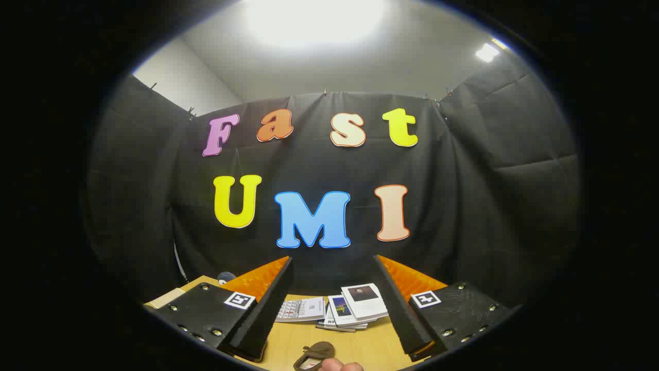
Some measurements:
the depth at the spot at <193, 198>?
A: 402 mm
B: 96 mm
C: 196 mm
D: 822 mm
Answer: D
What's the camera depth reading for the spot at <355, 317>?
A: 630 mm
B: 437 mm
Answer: B
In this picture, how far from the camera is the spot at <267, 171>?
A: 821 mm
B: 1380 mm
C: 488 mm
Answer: A
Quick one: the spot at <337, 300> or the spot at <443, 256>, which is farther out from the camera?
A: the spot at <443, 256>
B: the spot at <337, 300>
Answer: A
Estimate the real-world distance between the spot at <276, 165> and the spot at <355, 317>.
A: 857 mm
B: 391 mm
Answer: A
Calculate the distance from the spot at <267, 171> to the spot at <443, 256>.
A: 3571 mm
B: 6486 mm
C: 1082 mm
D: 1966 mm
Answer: C
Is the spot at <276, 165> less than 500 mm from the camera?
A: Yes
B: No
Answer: B
